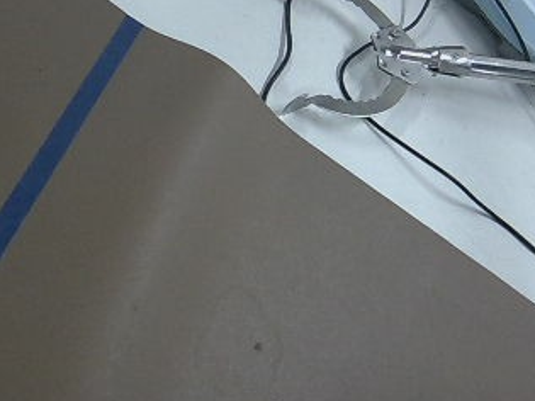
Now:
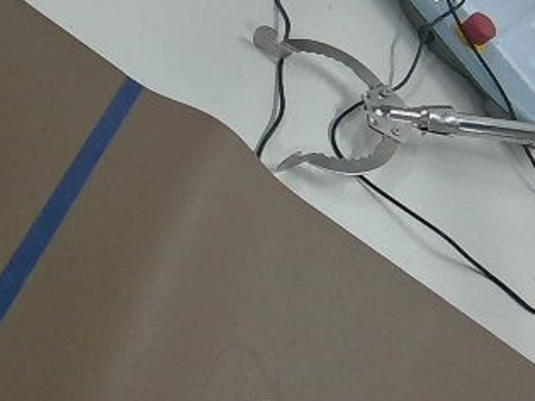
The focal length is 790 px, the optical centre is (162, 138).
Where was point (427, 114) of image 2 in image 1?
[438, 55]
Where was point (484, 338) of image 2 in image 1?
[490, 282]
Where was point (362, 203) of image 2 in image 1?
[370, 146]
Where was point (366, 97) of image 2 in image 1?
[375, 38]
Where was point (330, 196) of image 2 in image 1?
[336, 139]
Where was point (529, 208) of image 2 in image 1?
out of view
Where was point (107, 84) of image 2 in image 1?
[106, 22]
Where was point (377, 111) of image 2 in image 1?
[387, 52]
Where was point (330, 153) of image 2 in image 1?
[337, 95]
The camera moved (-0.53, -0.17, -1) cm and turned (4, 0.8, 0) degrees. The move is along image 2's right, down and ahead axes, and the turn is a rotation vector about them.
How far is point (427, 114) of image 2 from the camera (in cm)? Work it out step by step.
Same point in image 1: (438, 55)
Lens distortion: small
Corrected for the turn = (438, 55) rotated by (-4, -0.8, 0) degrees = (424, 111)
Shift in x = 424 - 427 = -3 px, too small to triangulate
Depth by eye ≈ 64.1 cm
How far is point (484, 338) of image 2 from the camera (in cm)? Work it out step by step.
Same point in image 1: (490, 282)
Lens distortion: small
Corrected for the turn = (490, 282) rotated by (-4, -0.8, 0) degrees = (482, 339)
Shift in x = 482 - 484 = -2 px, too small to triangulate
Depth by eye ≈ 43.1 cm
